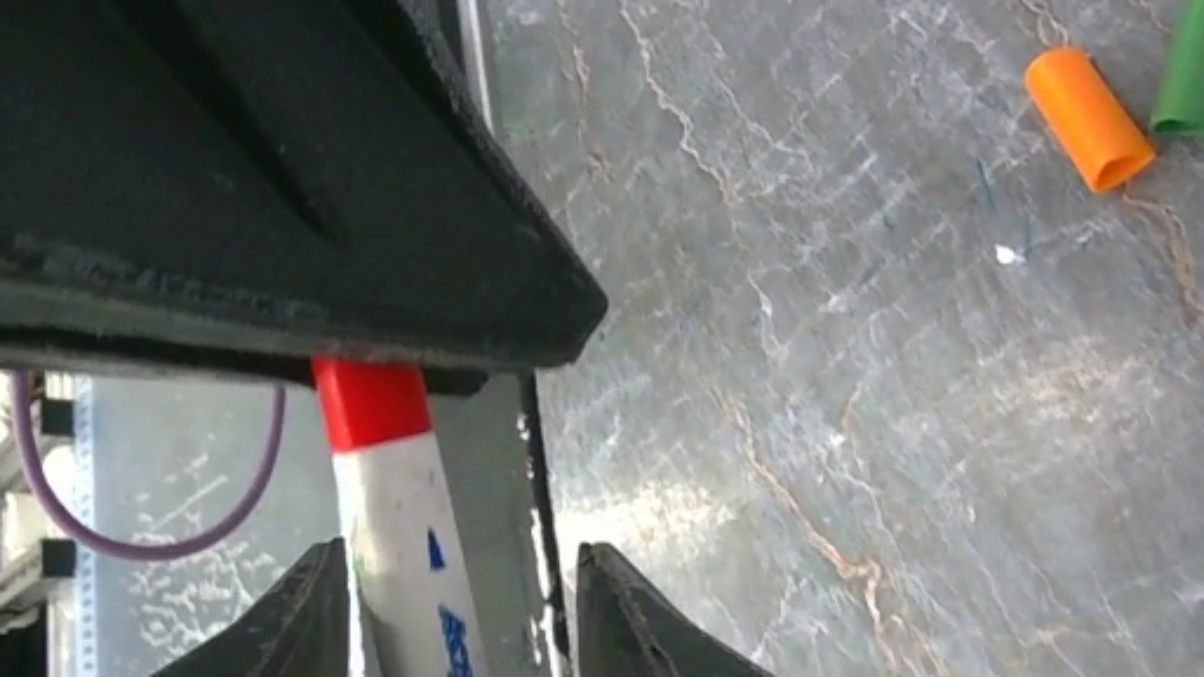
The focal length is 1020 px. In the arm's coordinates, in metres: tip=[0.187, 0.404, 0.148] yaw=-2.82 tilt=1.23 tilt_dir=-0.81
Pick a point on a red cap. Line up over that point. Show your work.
Red cap: at (370, 403)
Going straight down, the gripper lands at: (927, 569)
Error right in the picture ≈ 0.021 m (measured parallel to the ground, though from here the point appears left of the landing spot)
Error up in the picture ≈ 0.017 m
Picture right, in the arm's axes = (cos(yaw), sin(yaw)) = (cos(-2.82), sin(-2.82)) = (-0.949, -0.316)
Picture up, in the arm's axes = (-sin(yaw), cos(yaw)) = (0.316, -0.949)
Move = error right * picture right + error up * picture up = 0.021 * (-0.949, -0.316) + 0.017 * (0.316, -0.949) = (-0.015, -0.023) m
New position = tip + move = (0.187, 0.404) + (-0.015, -0.023) = (0.172, 0.381) m
Length of the move = sqrt((-0.015)^2 + (-0.023)^2) = 0.027 m
Lined up already (within 0.02 m)? 0.027 >= 0.02, so no
